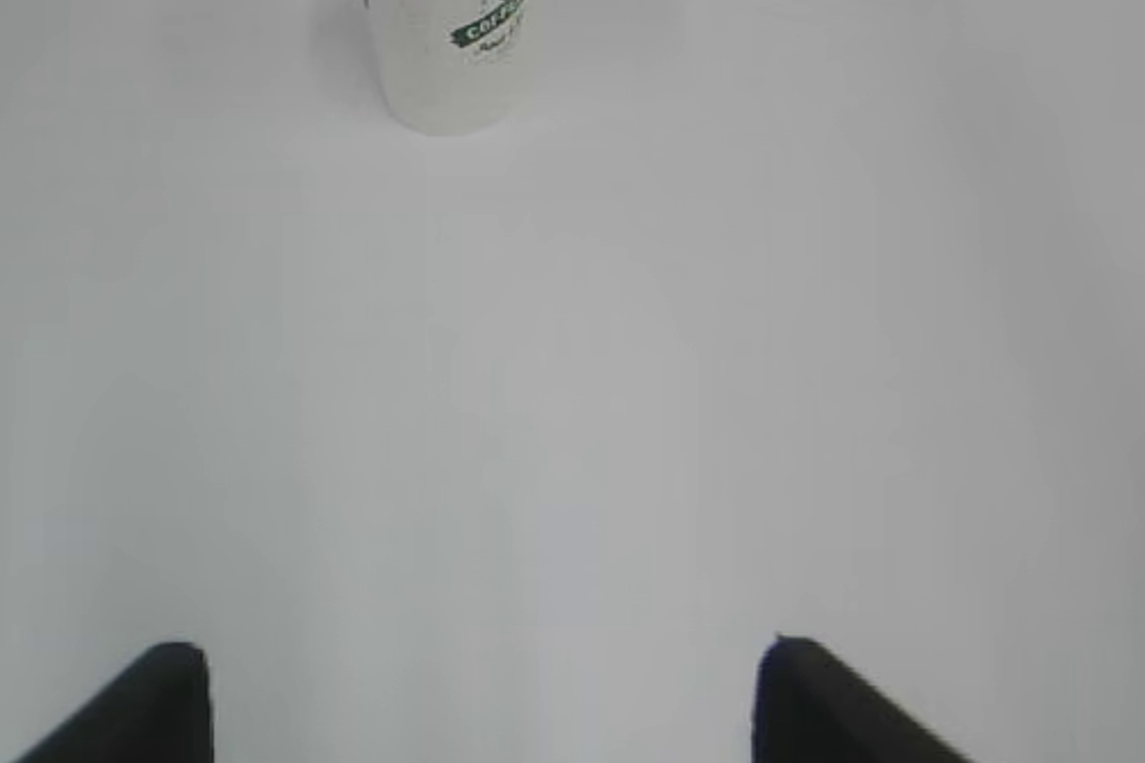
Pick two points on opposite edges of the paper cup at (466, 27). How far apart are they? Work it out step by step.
True size ~ 6.4 cm
Opposite edges: (369, 27), (526, 27)
Apparent size = 526 - 369 = 157 px
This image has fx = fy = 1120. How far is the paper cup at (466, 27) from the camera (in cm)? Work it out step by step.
Depth = focal length * true size / apparent size = 1120 * 6.4 / 157 = 45.7 cm
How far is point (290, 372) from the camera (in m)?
0.420
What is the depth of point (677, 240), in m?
0.450
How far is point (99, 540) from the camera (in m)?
0.382
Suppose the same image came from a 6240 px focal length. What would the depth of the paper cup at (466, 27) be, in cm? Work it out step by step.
Depth = focal length * true size / apparent size = 6240 * 6.4 / 157 = 254.4 cm
